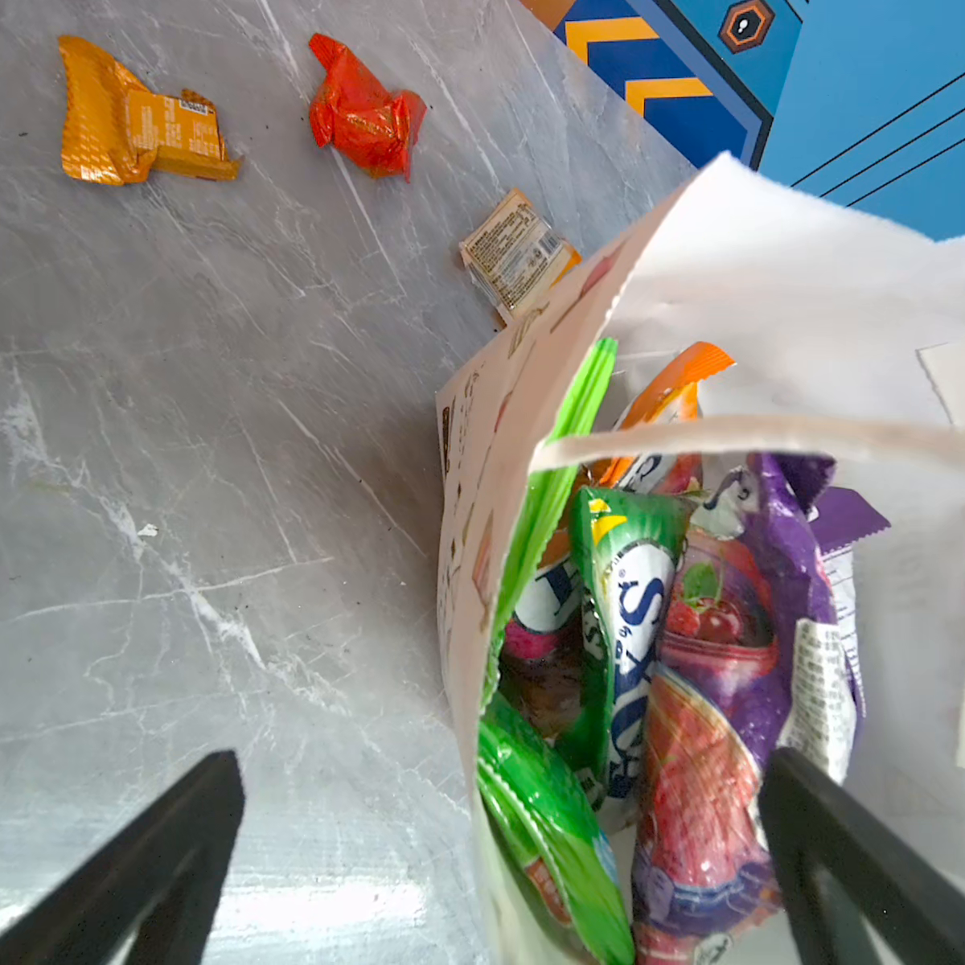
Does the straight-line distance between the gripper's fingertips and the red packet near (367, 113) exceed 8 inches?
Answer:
yes
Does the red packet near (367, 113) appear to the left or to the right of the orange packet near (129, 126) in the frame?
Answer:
right
